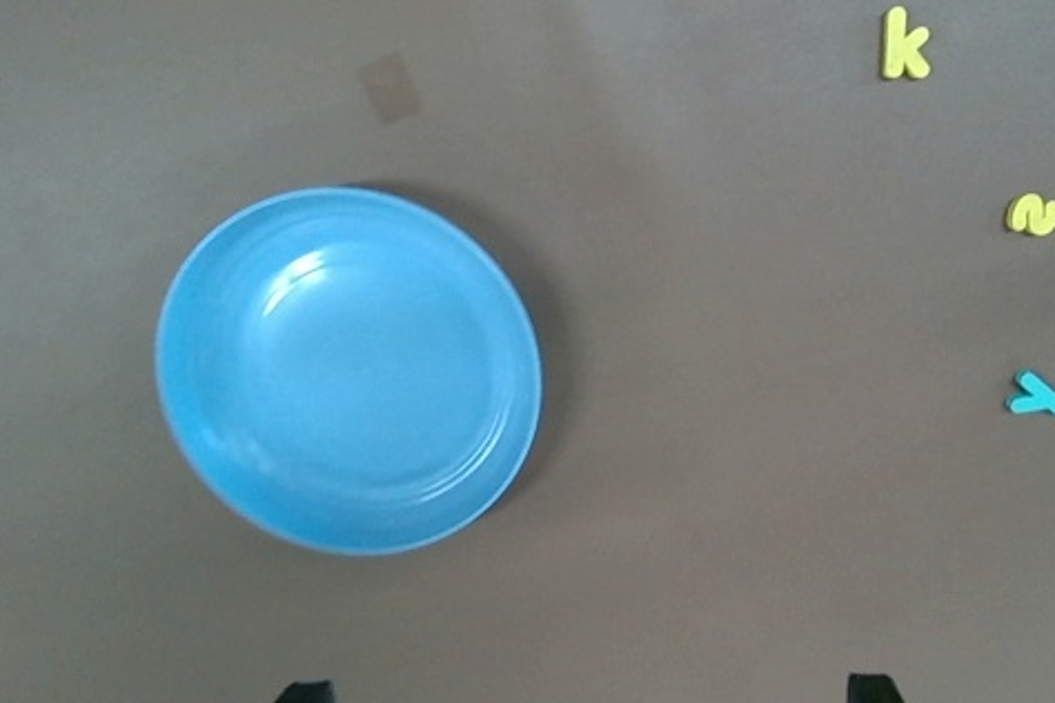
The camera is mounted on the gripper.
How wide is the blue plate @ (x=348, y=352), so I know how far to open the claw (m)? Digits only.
0.20
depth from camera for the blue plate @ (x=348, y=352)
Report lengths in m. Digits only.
0.46
